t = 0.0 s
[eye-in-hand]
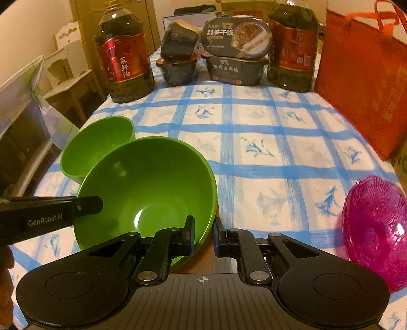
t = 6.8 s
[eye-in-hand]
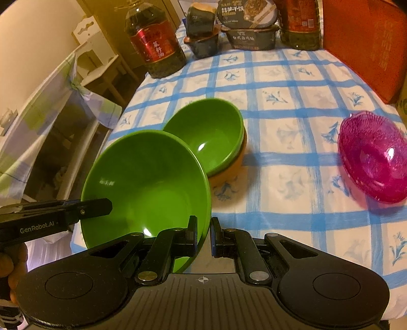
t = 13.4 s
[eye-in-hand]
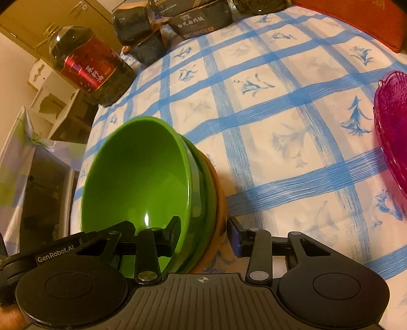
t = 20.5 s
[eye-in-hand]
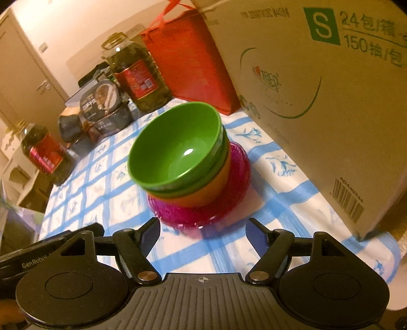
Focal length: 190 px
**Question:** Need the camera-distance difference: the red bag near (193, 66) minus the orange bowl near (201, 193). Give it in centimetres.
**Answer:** 17.2 cm more distance.

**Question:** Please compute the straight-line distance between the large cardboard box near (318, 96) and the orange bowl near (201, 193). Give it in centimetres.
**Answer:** I get 17.9 cm.

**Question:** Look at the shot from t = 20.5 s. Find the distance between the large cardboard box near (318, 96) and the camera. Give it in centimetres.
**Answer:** I'd estimate 14.8 cm.

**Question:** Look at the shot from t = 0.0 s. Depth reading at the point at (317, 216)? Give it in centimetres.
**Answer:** 24.5 cm, roughly.

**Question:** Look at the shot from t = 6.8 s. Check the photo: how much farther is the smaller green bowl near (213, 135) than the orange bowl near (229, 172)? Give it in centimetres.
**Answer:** Around 6.3 cm, I think.

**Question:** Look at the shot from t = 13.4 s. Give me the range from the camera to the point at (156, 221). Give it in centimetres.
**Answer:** Approximately 18.4 cm.

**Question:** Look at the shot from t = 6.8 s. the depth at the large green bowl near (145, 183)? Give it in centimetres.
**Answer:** About 19.8 cm from the camera.

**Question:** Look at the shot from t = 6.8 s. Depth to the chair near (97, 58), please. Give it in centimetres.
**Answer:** That's 128.1 cm.

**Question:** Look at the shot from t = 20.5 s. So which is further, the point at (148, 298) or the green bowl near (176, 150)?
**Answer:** The green bowl near (176, 150) is the more distant one.

